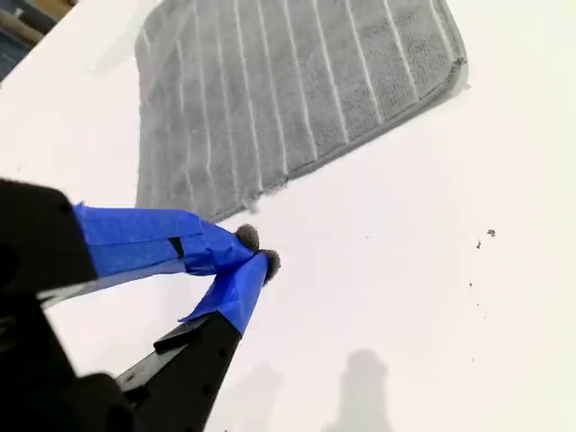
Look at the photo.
> Tell which is farther away: pixel (165,52) or pixel (211,92).
a) pixel (211,92)
b) pixel (165,52)
b
> What's the as-the-crow-flies distance from pixel (82,104) to pixel (290,277)?
a) 88.1 cm
b) 26.0 cm
c) 39.1 cm
d) 58.7 cm
c
> How much greater is the camera distance to pixel (82,104) than to pixel (436,74)?
a) 16.4 cm
b) 25.9 cm
b
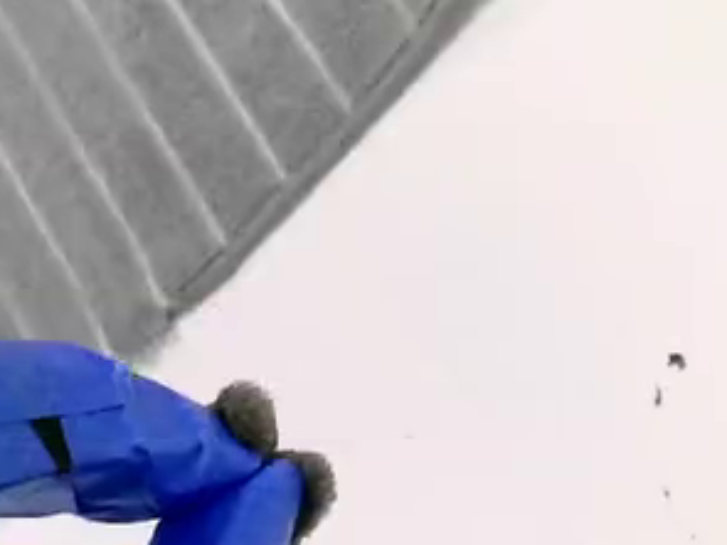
> Tell which is farther away: pixel (425,117) or pixel (718,329).
a) pixel (425,117)
b) pixel (718,329)
a
> What's the as-the-crow-flies distance from pixel (489,344) to pixel (718,329)?
a) 5.1 cm
b) 3.0 cm
a
